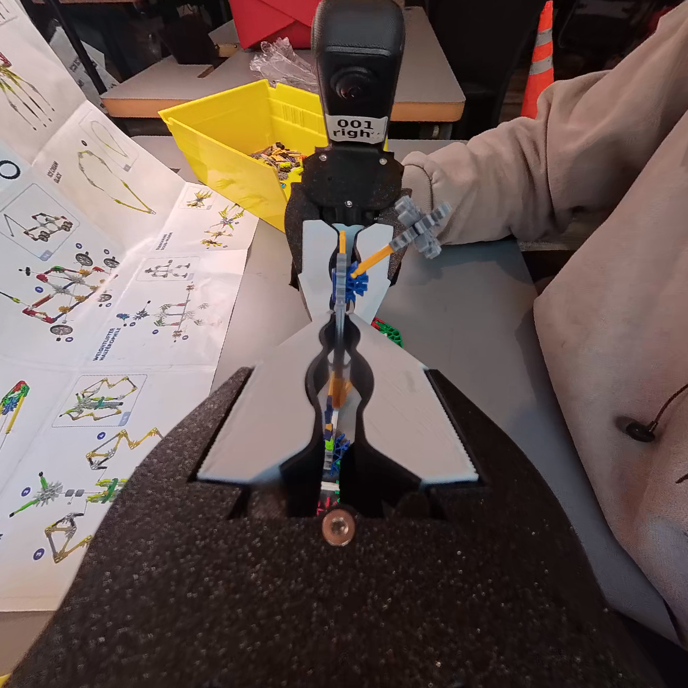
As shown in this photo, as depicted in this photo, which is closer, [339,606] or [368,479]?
[339,606]

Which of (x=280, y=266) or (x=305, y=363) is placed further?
(x=280, y=266)

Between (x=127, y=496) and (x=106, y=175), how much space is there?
20.42 inches

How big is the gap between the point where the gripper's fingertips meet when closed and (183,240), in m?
0.389

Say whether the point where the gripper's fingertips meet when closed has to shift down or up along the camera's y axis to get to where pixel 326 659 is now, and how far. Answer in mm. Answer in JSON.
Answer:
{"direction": "down", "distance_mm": 56}

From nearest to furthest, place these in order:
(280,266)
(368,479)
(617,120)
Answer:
(368,479)
(617,120)
(280,266)

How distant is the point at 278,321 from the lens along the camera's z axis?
338 mm

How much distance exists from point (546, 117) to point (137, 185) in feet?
1.816

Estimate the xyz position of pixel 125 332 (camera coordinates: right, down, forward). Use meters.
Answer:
(-0.251, -0.013, 0.332)

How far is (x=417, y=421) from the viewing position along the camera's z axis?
78mm

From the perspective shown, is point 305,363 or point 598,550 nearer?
point 305,363

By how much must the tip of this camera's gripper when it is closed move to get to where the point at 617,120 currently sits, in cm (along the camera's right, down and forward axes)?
(24.7, -18.8, 10.8)

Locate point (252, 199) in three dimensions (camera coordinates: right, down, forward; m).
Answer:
(-0.135, -0.215, 0.428)

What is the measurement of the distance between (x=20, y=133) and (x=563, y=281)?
58.5 cm

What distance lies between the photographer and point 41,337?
0.309m

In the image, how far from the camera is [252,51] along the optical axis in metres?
0.821

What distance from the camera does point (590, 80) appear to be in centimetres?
30.7

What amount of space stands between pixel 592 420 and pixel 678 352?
0.237 feet

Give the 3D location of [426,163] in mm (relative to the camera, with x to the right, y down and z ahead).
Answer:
(92, -202, 323)

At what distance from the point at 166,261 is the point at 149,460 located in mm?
416

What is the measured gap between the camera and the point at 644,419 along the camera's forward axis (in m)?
0.206

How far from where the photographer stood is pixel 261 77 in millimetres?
679

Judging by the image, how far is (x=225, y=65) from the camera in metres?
0.743

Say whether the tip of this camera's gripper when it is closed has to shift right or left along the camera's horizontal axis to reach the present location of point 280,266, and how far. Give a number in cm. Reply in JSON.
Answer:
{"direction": "left", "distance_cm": 8.6}

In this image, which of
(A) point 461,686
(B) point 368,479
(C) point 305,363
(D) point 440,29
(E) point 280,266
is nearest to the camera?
(A) point 461,686

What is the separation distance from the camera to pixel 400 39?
13.5 centimetres

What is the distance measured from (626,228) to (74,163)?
1.954ft
